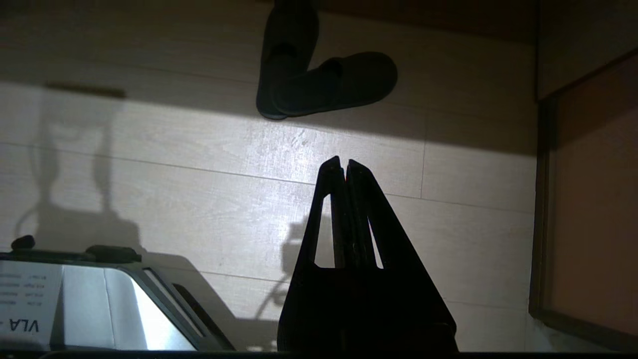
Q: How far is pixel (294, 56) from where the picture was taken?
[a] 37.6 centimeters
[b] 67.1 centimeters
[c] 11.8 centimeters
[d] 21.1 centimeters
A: b
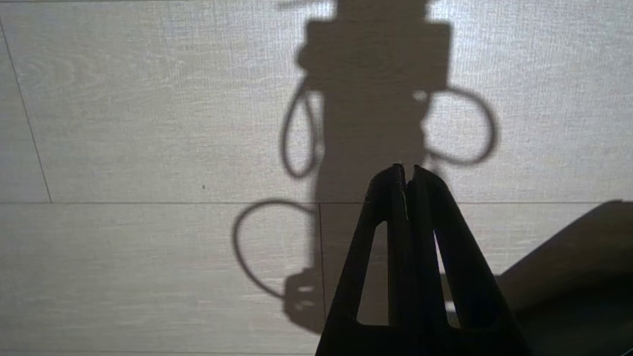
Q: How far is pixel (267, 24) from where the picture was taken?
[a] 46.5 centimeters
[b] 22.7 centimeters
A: a
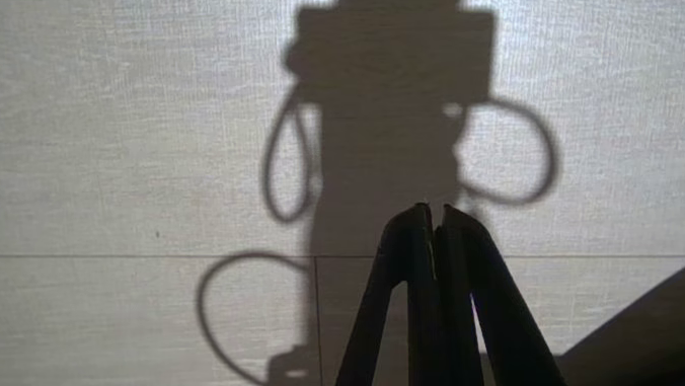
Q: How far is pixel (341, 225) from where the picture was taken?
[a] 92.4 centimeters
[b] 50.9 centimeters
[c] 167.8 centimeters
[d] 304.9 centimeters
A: b
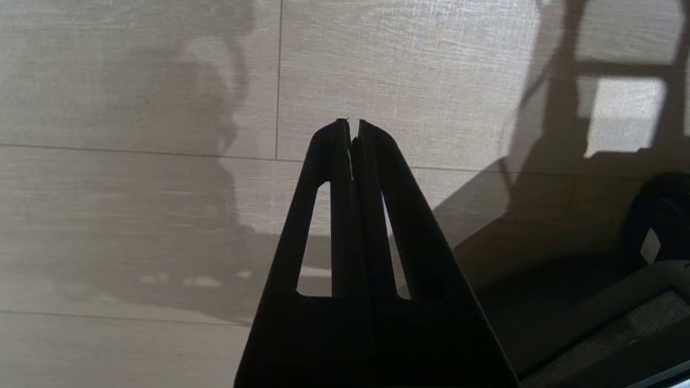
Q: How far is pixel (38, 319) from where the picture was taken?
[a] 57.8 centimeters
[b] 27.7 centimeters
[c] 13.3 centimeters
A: a
